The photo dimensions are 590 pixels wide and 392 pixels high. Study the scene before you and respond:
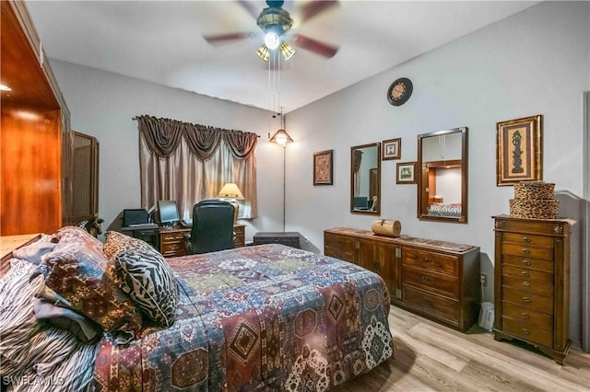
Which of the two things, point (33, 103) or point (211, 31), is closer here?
point (33, 103)

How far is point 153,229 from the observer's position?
11.3ft

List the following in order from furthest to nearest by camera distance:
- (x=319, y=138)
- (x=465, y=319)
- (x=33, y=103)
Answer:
(x=319, y=138) → (x=465, y=319) → (x=33, y=103)

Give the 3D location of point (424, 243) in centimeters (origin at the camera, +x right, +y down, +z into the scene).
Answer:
(144, 53, 288)

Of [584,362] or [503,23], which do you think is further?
[503,23]

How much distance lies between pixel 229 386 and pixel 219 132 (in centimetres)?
402

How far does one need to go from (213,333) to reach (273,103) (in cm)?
436

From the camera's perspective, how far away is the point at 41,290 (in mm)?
1103

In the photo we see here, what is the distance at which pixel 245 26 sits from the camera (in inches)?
101

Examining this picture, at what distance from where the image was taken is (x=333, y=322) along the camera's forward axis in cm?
167

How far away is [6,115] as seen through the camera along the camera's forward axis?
1859 mm

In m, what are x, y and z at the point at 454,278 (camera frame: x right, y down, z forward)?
(1.54, 0.80, 2.51)

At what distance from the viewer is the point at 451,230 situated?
2.96m

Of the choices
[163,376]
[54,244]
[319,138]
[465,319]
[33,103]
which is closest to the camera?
[163,376]

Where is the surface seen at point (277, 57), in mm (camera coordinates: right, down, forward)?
(-217, -1675, 3131)

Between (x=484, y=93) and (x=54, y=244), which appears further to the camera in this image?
(x=484, y=93)

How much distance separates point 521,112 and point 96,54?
4679 mm

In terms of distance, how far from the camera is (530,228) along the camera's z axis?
6.99 feet

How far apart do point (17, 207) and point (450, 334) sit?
12.3 ft

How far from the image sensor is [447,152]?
9.81 feet

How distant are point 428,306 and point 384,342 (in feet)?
3.60

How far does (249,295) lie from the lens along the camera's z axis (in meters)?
1.55

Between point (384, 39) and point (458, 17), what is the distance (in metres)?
0.68
